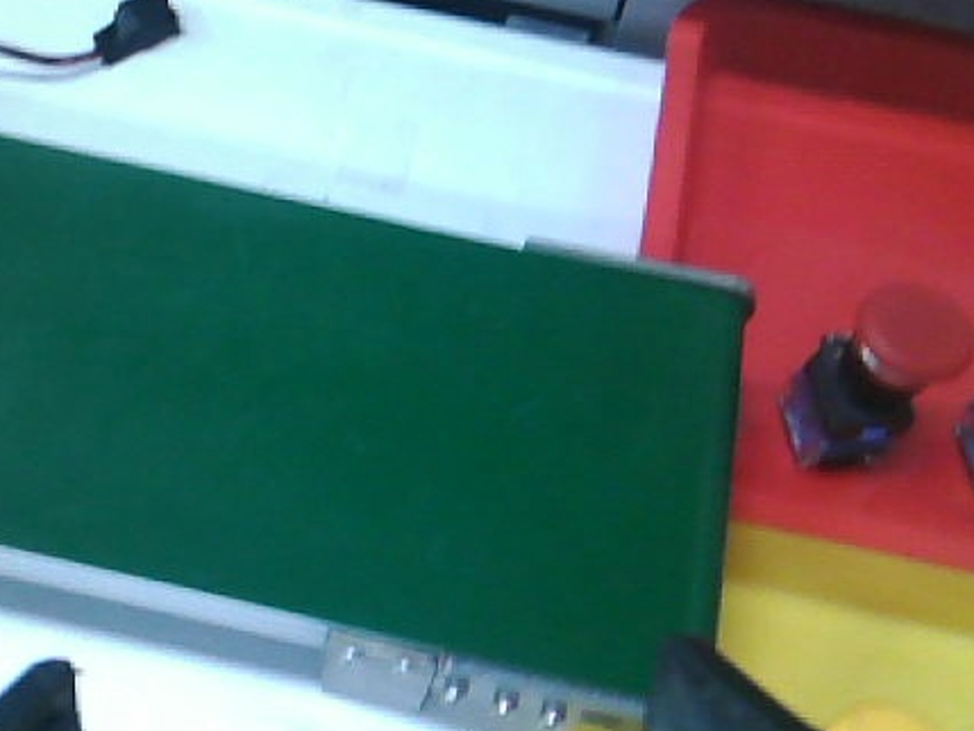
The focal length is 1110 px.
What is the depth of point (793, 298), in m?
0.46
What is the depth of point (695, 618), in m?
0.33
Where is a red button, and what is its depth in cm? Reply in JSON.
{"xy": [918, 337], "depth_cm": 36.3}
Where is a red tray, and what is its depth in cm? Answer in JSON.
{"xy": [843, 150], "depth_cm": 49.6}
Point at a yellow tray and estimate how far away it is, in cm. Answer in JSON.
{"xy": [836, 625], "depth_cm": 39.7}
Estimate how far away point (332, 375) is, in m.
0.35
